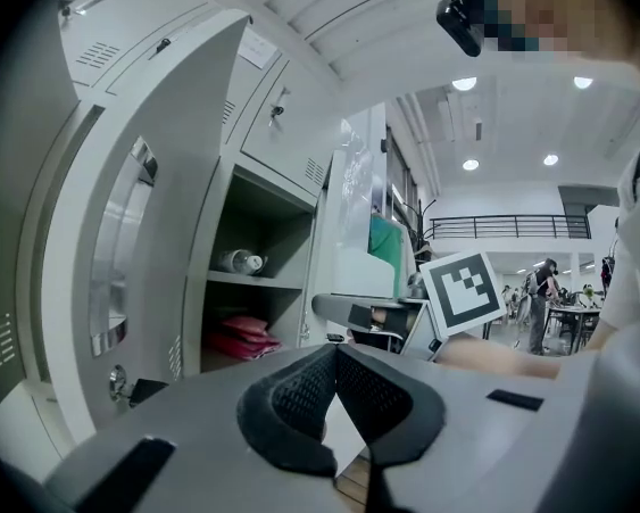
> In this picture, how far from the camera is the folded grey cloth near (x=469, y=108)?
Not in view
